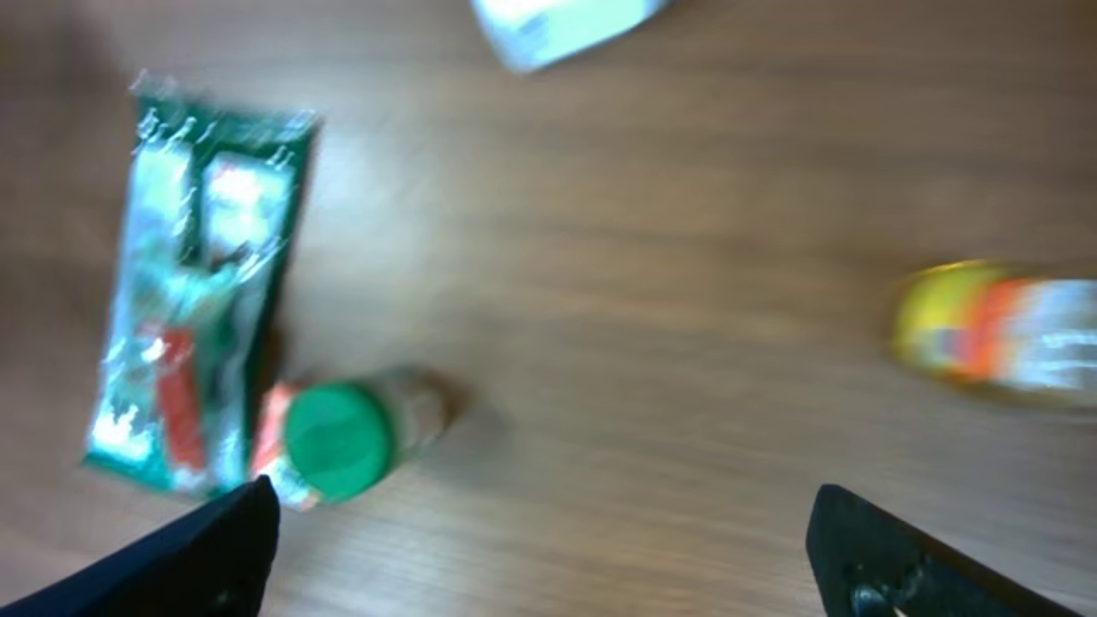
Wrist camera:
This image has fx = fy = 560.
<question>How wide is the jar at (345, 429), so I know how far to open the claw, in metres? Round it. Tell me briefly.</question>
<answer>A grasp on the jar at (345, 429) requires a jaw opening of about 0.06 metres.</answer>
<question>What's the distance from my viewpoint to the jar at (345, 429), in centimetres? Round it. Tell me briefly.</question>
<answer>The jar at (345, 429) sits 30 centimetres from the camera.</answer>
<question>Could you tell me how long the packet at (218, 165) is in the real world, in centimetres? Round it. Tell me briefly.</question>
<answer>The actual length of the packet at (218, 165) is close to 29 centimetres.</answer>
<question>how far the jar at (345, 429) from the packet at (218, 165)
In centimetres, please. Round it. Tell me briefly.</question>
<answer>The distance from the jar at (345, 429) to the packet at (218, 165) is 23 centimetres.</answer>
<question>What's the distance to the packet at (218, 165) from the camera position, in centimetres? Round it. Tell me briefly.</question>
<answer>Seen from the camera, the packet at (218, 165) lies at a depth of 39 centimetres.</answer>
